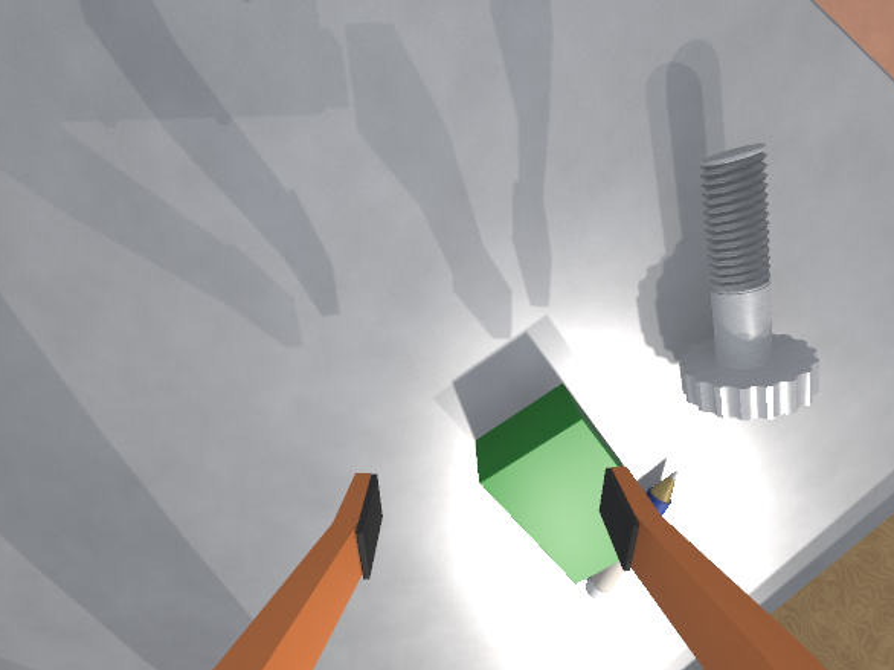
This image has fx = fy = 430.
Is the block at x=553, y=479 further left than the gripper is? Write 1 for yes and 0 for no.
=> 0
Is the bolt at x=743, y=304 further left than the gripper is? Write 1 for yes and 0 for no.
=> 0
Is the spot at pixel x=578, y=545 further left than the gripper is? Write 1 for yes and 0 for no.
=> 0
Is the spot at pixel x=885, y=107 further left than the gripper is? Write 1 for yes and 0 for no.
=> 0
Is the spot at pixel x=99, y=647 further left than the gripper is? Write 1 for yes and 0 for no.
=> 1
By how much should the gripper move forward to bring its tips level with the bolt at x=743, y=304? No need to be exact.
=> The bolt at x=743, y=304: 3 cm.
